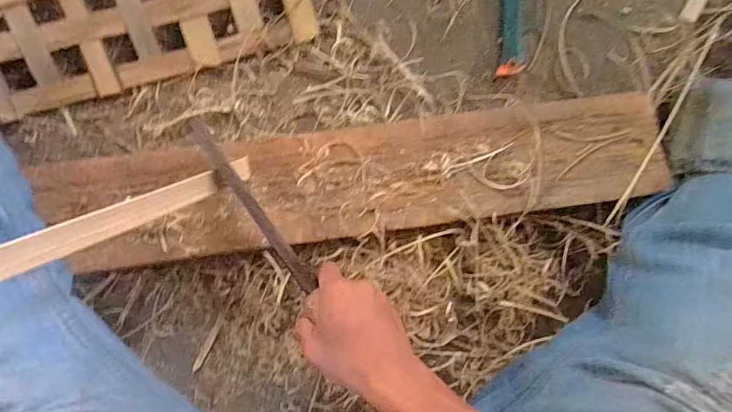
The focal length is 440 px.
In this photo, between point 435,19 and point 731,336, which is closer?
point 731,336

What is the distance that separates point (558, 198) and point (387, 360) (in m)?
0.252

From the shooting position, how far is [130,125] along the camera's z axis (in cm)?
48.7

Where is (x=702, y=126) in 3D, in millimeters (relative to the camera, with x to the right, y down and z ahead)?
(356, -84, 467)

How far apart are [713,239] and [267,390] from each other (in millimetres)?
472

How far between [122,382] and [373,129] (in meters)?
0.315

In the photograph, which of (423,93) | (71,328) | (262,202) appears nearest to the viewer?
(71,328)

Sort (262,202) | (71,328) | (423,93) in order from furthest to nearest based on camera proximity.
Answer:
(423,93) > (262,202) > (71,328)

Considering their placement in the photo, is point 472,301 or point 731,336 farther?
point 472,301

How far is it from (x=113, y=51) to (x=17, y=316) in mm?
285

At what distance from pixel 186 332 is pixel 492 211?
1.166 ft

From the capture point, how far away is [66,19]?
0.456m

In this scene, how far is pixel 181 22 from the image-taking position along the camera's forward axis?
0.471 metres

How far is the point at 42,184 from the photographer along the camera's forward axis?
0.434m

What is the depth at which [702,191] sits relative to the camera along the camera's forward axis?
433mm

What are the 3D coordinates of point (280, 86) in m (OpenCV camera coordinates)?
(-0.095, -0.133, 0.492)

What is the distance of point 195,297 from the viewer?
0.484 meters

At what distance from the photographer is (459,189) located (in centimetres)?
45.2

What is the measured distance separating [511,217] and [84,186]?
1.431 ft

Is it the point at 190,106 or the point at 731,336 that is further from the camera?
the point at 190,106

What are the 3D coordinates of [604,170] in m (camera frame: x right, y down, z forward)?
(0.250, -0.037, 0.463)

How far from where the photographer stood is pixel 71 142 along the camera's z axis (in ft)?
1.575

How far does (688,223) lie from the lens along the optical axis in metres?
0.423
